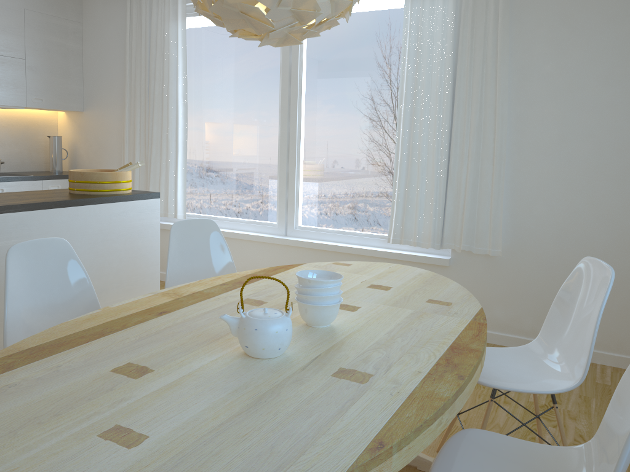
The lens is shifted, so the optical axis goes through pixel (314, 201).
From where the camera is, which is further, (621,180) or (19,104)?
(19,104)

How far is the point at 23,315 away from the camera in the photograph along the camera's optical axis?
1.98 m

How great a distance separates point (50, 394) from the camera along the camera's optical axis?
1196 millimetres

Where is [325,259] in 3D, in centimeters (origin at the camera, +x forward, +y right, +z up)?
(421, 8, -44)

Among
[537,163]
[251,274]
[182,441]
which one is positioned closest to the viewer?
[182,441]

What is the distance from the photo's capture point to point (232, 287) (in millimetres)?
2119

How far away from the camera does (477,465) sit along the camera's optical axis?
4.74ft

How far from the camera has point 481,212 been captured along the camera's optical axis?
3.55m

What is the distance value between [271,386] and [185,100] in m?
3.84

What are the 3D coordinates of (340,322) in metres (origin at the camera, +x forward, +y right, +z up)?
(1.74, 0.08, -0.39)

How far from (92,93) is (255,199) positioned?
6.81 ft

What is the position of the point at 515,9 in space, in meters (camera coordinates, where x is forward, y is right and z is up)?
(3.43, 1.27, 1.21)

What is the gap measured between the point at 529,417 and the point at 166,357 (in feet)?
6.56

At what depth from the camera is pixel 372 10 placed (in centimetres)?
398

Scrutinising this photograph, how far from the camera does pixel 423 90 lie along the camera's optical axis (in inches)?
144

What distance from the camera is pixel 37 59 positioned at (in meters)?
4.90

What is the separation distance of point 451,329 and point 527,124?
85.3 inches

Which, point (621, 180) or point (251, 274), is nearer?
point (251, 274)

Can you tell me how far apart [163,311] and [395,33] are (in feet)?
9.33

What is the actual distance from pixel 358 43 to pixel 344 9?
8.36 ft

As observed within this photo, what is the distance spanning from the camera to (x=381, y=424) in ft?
3.63

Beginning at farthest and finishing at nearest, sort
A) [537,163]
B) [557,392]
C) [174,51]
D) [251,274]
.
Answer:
1. [174,51]
2. [537,163]
3. [251,274]
4. [557,392]

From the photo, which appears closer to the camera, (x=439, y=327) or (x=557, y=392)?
(x=439, y=327)
